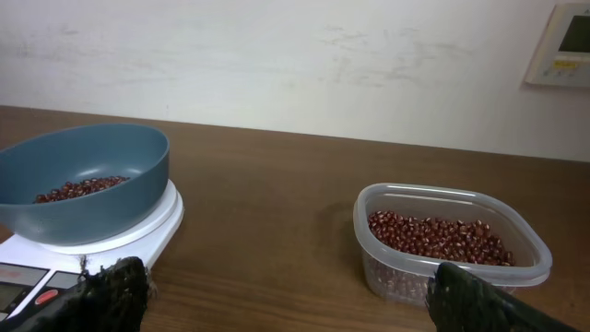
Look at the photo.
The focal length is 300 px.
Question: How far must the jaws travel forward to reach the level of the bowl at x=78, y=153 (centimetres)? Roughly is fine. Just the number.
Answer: 26

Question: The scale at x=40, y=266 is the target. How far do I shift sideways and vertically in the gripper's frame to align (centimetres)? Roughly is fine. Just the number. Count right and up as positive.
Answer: (-24, -13)

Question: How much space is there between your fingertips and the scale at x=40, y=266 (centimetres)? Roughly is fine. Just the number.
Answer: 30

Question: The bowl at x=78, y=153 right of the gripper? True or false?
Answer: False.

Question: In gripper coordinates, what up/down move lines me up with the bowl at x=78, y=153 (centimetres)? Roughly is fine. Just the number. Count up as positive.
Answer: -6

